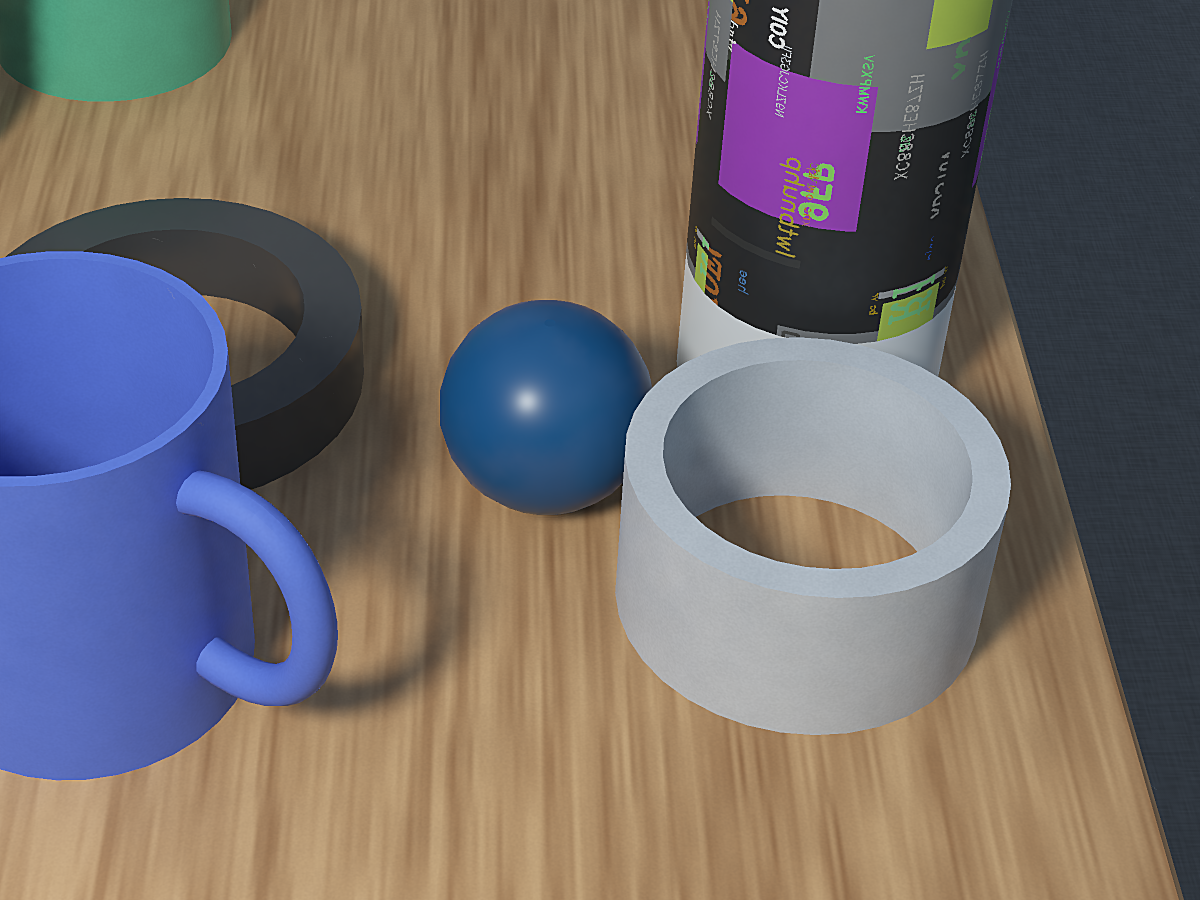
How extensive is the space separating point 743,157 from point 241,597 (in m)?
0.168

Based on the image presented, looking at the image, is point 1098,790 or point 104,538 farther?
point 1098,790

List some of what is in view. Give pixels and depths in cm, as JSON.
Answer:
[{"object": "mug", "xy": [131, 529], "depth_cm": 45.4}]

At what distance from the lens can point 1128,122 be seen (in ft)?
6.119

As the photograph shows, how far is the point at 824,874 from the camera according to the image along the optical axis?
0.488m

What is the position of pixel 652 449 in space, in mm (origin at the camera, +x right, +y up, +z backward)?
(13, 0, -522)

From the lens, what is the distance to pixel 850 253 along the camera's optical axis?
54.8 cm

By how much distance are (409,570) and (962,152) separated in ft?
0.585

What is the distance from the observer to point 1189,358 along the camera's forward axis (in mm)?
1623

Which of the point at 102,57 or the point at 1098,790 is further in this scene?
the point at 102,57

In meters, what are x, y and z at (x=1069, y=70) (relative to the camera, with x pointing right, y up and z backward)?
(0.425, 0.343, -1.925)

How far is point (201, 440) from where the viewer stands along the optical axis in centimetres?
45.9

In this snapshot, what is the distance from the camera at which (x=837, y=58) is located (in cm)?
51.1

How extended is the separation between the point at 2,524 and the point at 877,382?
8.87 inches

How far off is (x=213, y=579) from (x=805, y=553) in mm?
164

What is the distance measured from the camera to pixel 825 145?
1.730ft

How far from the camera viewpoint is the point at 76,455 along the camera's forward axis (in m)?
0.533

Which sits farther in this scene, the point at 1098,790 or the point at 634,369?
the point at 634,369
